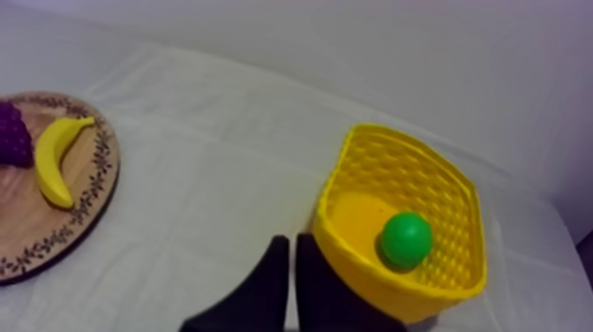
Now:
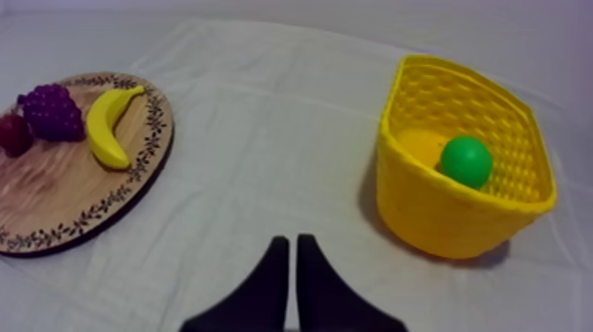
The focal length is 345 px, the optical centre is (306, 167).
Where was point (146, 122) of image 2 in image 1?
[92, 158]
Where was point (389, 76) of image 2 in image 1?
[338, 131]
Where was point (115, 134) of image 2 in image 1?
[61, 168]
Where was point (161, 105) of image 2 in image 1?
[108, 142]
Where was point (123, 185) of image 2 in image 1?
[66, 226]
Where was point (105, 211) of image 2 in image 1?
[47, 251]
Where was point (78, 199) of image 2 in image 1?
[22, 232]
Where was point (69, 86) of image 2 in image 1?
[22, 102]
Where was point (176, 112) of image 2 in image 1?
[123, 151]
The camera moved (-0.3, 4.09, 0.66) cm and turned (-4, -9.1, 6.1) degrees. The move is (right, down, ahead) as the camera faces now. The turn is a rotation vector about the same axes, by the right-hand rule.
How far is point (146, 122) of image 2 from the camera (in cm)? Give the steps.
Same point in image 1: (92, 158)
Lens distortion: too large to triangulate
Depth by eye ~ 36.7 cm
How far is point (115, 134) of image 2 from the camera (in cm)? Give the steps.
Same point in image 1: (61, 168)
Lens distortion: too large to triangulate
Depth by eye ~ 35.3 cm
